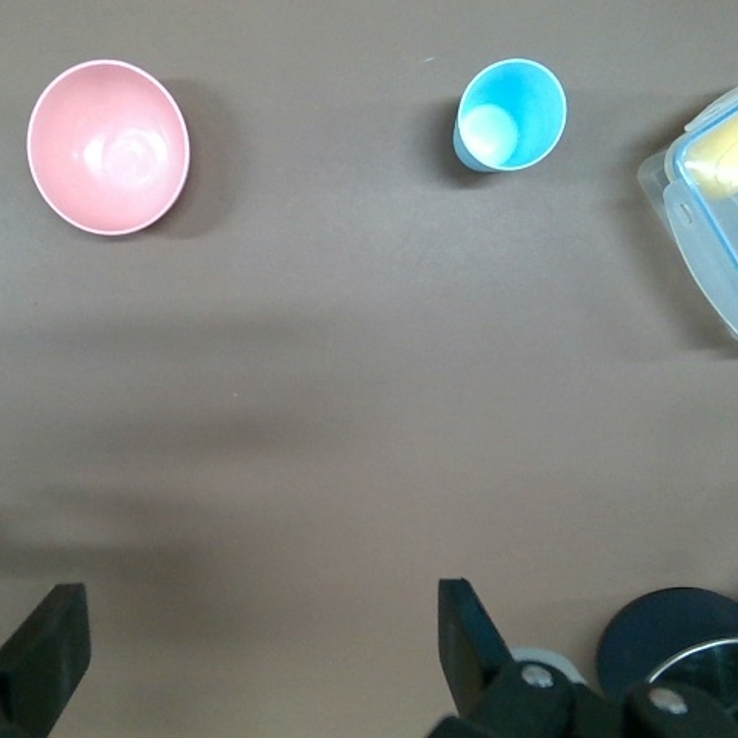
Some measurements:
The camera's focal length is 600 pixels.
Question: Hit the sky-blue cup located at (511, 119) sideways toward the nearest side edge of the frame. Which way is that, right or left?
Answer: right

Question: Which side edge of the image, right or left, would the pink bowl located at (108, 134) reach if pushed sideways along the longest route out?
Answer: right

